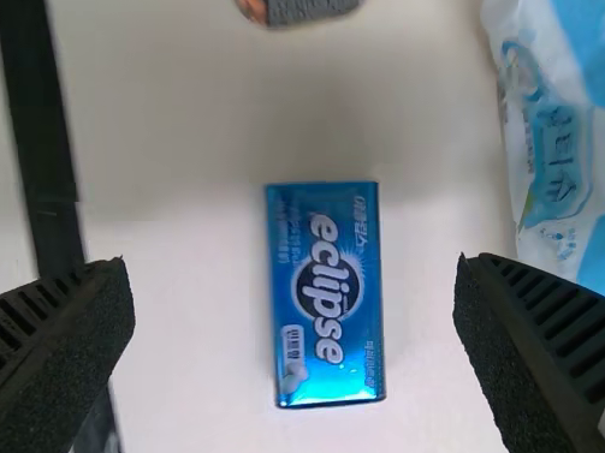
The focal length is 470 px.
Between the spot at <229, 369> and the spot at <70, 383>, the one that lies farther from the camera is the spot at <229, 369>.
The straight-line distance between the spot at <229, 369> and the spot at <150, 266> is 4.9 centimeters.
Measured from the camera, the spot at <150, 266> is 17.7 centimeters away.
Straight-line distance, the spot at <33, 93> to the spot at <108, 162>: 3.6 centimeters.
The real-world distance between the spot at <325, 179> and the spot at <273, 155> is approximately 2.1 centimeters.
